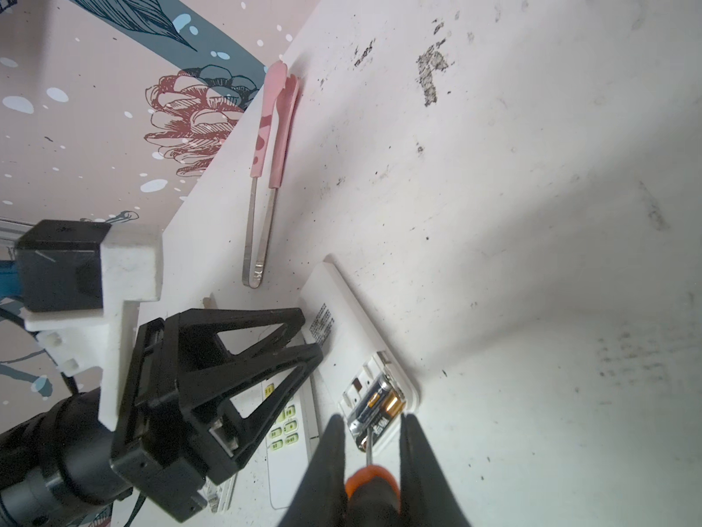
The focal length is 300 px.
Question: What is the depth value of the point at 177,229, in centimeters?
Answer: 63.0 centimetres

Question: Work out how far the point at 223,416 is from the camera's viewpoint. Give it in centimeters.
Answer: 17.1 centimetres

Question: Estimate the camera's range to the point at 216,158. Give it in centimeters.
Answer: 53.3 centimetres

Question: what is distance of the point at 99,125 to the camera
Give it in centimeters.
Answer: 52.4 centimetres

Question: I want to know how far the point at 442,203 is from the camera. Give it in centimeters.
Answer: 18.3 centimetres

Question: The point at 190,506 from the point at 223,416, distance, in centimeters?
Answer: 4.5 centimetres

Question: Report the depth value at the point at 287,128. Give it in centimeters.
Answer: 34.1 centimetres

